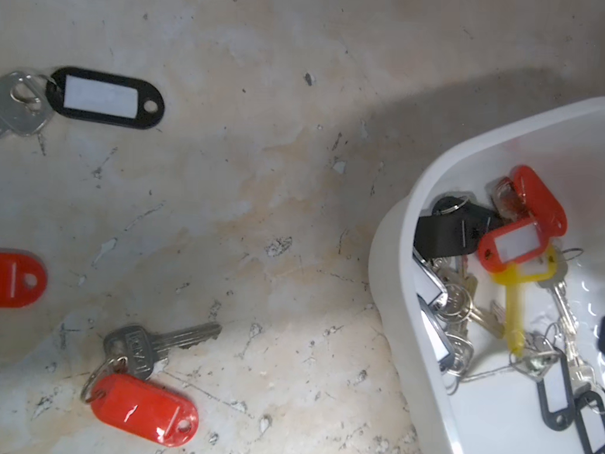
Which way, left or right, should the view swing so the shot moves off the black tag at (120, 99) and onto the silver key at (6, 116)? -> Left
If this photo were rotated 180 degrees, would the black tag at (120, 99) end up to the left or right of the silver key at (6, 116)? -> Left
